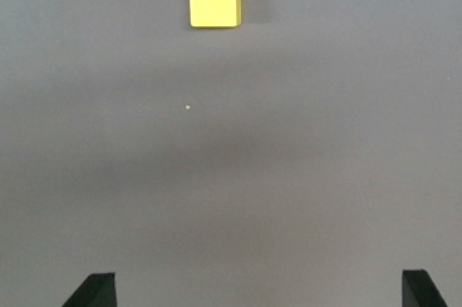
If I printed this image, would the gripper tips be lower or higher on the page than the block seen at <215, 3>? lower
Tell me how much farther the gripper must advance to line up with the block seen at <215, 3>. approximately 362 mm
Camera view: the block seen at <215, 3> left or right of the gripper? left
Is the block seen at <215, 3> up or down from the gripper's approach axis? up
